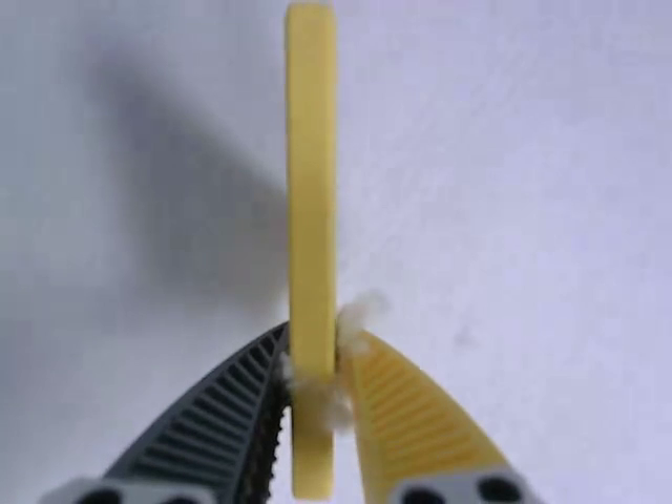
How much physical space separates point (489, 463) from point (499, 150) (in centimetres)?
9.9

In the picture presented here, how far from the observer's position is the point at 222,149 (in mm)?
130

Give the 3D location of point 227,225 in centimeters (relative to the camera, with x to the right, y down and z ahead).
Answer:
(-3.0, -0.8, 13.1)

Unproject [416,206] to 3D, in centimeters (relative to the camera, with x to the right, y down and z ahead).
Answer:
(2.4, -1.4, 14.4)

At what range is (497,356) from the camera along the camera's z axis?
0.498 feet

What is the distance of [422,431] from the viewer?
0.09 metres

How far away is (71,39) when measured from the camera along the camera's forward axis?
11.9 cm

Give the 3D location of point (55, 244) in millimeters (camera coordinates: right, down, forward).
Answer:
(-70, -2, 119)

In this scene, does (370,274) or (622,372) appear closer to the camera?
(370,274)

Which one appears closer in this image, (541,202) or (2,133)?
(2,133)

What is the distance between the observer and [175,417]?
90mm

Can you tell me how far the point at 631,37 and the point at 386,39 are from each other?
0.09m

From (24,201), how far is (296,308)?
0.07m

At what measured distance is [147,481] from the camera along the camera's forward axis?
77mm

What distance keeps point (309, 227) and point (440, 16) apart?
86 millimetres

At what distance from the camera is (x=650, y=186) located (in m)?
0.16

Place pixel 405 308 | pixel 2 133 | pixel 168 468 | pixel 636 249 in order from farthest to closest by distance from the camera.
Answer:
pixel 636 249 > pixel 405 308 > pixel 2 133 > pixel 168 468

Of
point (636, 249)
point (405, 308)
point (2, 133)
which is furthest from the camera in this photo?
point (636, 249)

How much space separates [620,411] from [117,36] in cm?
19.4

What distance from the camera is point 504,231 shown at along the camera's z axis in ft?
0.50

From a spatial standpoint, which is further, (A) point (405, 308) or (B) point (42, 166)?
(A) point (405, 308)

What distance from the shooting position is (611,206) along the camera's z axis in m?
0.16

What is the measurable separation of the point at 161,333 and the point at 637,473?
0.17m
